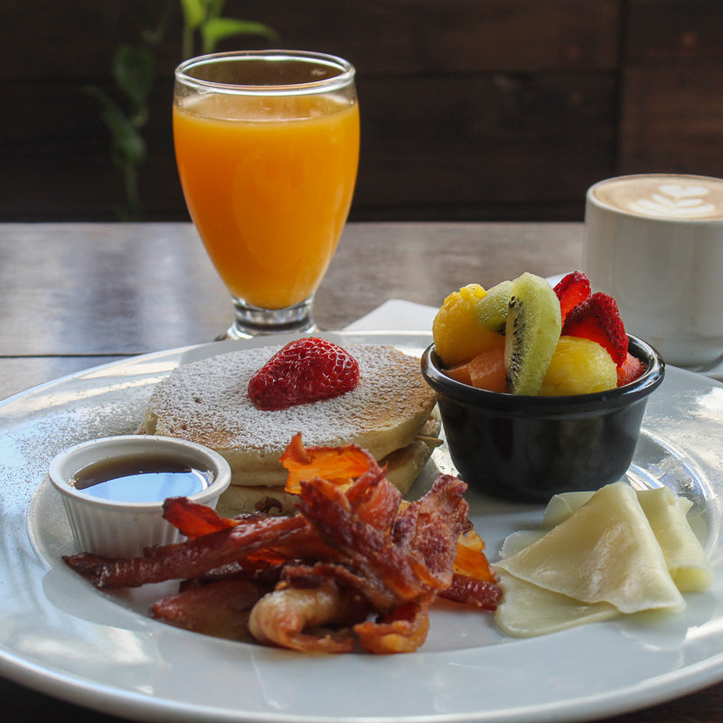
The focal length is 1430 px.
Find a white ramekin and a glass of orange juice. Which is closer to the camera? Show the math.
White ramekin: at (128, 516), depth ~ 48.7 cm
Glass of orange juice: at (268, 175), depth ~ 69.7 cm
Compare the depths: 48.7 < 69.7
Answer: white ramekin
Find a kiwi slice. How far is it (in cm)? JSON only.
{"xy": [530, 333], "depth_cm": 51.7}
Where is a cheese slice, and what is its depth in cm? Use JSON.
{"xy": [600, 556], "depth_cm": 47.6}
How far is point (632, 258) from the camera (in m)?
0.677
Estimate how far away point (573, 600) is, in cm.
46.3
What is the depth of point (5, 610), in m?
0.451
